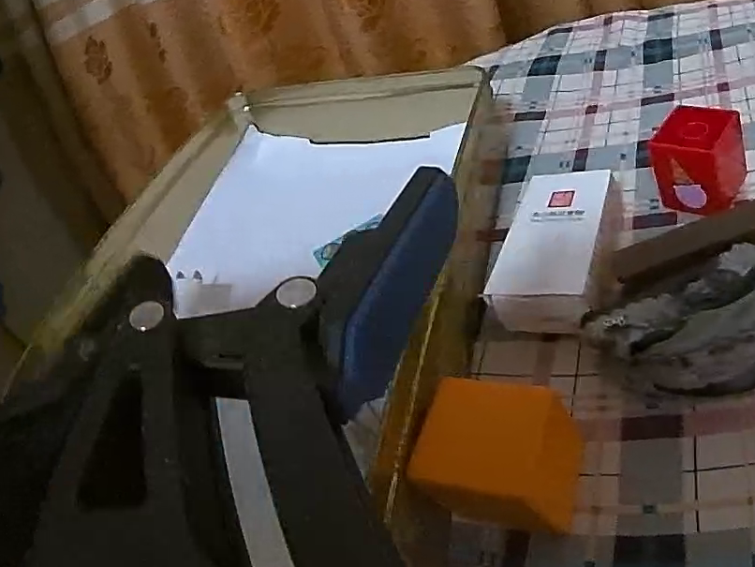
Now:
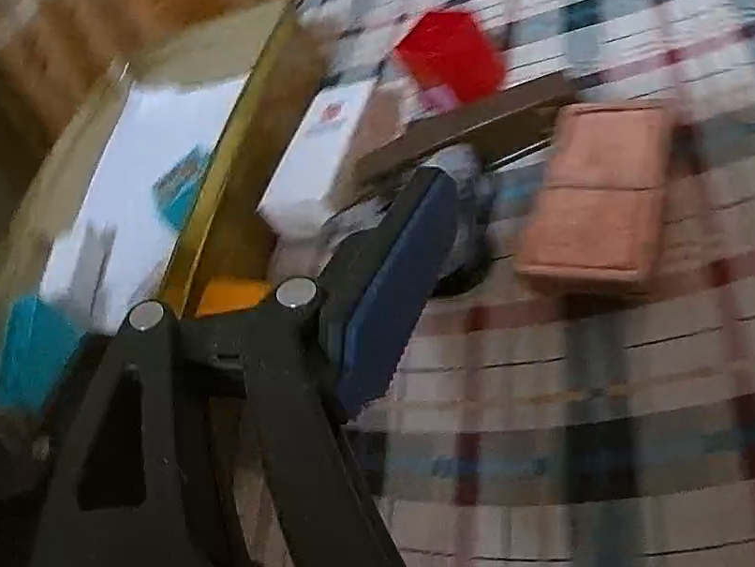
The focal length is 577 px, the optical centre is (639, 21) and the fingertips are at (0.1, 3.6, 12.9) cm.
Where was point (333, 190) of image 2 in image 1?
[587, 286]
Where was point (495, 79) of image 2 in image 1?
[740, 180]
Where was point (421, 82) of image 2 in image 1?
[661, 176]
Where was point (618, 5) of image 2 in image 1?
out of view
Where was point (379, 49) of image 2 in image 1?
[572, 137]
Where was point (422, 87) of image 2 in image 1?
[663, 182]
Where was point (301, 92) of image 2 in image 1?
[491, 170]
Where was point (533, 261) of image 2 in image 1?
out of view
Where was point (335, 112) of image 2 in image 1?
[568, 200]
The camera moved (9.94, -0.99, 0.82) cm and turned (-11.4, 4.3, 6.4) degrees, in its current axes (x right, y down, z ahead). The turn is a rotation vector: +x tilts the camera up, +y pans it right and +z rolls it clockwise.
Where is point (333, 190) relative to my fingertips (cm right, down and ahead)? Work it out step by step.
In image 1: (587, 286)
Lens distortion: too large to triangulate
Depth: about 20.4 cm
Right of the camera: about -12.5 cm
Down from the camera: about 6.9 cm
From the fingertips = (right, down, depth) - fingertips = (-12.5, 6.9, 20.4) - (0.1, 3.6, 12.9) = (-12.6, 3.3, 7.5) cm
Is that point where the fingertips would close? no
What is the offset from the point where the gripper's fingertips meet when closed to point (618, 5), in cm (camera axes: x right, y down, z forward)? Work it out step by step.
In image 1: out of view, so can't triangulate
Depth: about 29.8 cm
Right of the camera = (x - centre x) * depth / focal length = (618 - 639) * 29.8 / 577 = -1.1 cm
Down from the camera = (y - centre y) * depth / focal length = (5 - 21) * 29.8 / 577 = -0.8 cm
From the fingertips = (right, down, depth) - fingertips = (-1.1, -0.8, 29.8) - (0.1, 3.6, 12.9) = (-1.2, -4.4, 16.9) cm
Is that point where the fingertips would close? no
